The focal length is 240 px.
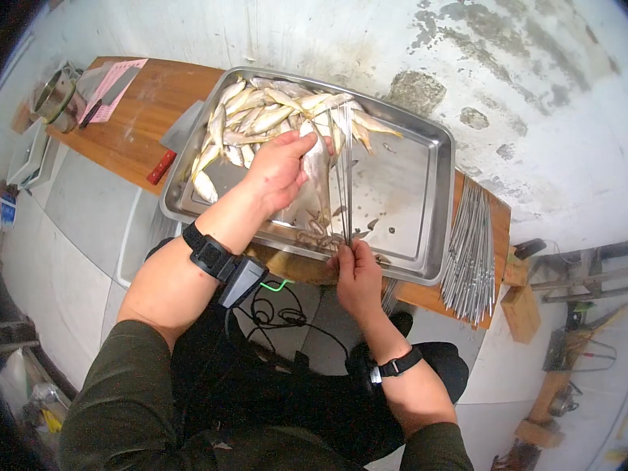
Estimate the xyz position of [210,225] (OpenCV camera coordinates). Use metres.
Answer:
(-0.120, -0.012, 0.260)

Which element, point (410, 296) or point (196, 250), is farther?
point (410, 296)

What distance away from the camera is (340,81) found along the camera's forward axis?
51.9 centimetres

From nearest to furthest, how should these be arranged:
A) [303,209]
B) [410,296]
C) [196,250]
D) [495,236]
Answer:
[196,250] < [303,209] < [410,296] < [495,236]

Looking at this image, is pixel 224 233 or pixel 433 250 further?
pixel 433 250

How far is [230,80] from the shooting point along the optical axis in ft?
1.555

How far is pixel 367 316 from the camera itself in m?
0.327

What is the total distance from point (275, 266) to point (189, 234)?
0.214 meters

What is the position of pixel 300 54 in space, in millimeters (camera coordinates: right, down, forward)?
(-42, -445, 469)

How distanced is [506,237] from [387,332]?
2.027ft

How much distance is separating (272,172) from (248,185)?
0.105ft

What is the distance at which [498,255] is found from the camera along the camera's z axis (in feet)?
1.933

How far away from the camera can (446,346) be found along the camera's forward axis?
16.14 inches

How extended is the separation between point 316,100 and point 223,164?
0.827 feet

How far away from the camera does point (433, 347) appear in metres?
0.399

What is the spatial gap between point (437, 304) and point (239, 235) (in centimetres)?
51.0

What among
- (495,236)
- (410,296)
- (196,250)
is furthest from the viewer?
(495,236)

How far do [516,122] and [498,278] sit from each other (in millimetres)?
470

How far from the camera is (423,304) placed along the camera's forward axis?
1.767ft

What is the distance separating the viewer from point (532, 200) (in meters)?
0.541

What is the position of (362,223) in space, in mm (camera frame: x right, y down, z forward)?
(98, -25, 485)

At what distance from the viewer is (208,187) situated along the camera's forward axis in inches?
17.52
